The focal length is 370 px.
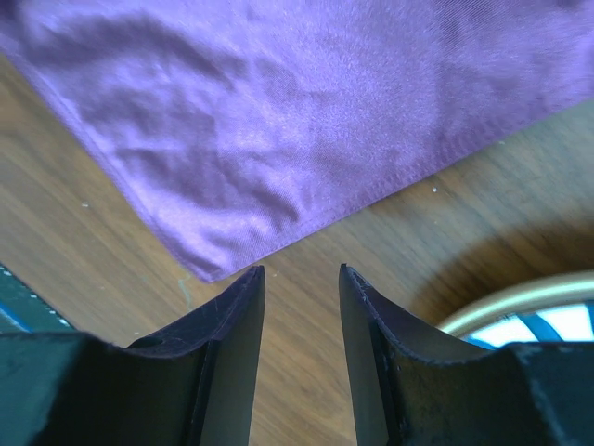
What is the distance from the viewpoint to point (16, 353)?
0.109 feet

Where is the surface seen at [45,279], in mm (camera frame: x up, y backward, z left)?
(-45, -323, 231)

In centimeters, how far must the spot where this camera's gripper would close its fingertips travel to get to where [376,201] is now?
5.3

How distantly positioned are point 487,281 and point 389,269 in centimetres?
4.7

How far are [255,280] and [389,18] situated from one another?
0.109 m

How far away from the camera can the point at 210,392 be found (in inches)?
2.50

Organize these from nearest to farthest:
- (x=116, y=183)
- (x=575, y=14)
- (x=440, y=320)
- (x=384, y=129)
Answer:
(x=575, y=14), (x=384, y=129), (x=440, y=320), (x=116, y=183)

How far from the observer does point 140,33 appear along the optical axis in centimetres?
17.4

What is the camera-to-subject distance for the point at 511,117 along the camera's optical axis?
137mm

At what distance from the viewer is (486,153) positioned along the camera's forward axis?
147 millimetres

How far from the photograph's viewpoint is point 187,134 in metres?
0.193

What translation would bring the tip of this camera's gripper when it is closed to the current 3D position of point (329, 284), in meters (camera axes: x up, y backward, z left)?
(-0.014, -0.060, -0.016)

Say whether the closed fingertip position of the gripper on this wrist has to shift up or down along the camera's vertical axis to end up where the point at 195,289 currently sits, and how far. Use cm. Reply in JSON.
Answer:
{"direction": "down", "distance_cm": 2.4}

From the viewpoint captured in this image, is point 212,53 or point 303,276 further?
point 303,276

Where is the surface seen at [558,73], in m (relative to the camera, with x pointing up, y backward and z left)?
(0.054, -0.126, -0.089)

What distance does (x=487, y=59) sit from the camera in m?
0.131

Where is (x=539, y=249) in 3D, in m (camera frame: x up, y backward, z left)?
(-0.009, -0.158, -0.103)

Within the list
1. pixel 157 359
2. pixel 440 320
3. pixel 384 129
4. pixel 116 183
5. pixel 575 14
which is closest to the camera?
pixel 157 359

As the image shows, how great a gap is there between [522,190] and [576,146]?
0.078 feet

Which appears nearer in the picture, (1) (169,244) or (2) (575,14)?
(2) (575,14)

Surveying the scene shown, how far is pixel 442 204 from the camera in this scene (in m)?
0.164

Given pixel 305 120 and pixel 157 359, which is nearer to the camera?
pixel 157 359

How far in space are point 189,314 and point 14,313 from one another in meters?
0.393

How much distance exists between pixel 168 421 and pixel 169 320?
0.250m

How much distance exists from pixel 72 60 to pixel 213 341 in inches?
7.83

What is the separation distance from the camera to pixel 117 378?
40 millimetres

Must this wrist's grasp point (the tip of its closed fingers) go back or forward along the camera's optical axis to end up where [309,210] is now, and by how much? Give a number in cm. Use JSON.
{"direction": "forward", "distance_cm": 4.0}
